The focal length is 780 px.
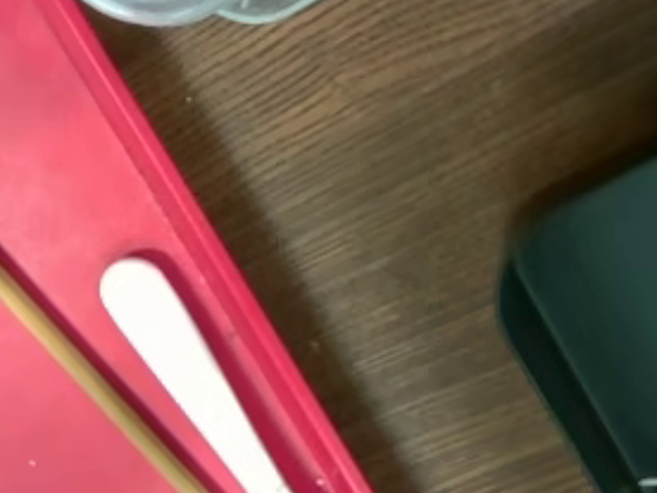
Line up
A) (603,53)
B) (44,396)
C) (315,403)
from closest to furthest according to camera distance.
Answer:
(603,53)
(315,403)
(44,396)

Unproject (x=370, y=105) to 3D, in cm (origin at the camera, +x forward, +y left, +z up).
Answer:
(22.6, -1.2, 4.1)

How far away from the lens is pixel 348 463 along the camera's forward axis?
0.244 meters

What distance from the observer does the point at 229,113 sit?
230mm

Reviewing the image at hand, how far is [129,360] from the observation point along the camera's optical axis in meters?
0.253

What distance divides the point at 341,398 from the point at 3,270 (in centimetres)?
11.9

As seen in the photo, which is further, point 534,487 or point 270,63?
point 534,487

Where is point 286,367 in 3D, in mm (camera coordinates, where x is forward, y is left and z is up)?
(237, 13, -37)

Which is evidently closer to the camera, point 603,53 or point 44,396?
point 603,53

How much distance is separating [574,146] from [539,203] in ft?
0.062

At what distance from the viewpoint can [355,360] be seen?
250 millimetres

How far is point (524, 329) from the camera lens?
0.775 ft

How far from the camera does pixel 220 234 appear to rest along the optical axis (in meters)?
0.241

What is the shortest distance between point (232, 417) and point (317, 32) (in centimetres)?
12.4

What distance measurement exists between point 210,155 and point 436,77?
0.232ft

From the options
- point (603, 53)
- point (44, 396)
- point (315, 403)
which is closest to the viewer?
point (603, 53)

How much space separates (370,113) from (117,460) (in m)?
0.147

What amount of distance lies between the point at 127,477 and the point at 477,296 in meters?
0.135

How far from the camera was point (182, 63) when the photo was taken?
227 mm

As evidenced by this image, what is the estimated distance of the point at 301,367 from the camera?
25.2 cm

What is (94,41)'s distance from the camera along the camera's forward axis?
8.32 inches

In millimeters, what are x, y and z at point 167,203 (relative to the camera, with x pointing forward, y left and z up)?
(232, 49, 13)

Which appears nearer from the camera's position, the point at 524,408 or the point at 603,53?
the point at 603,53
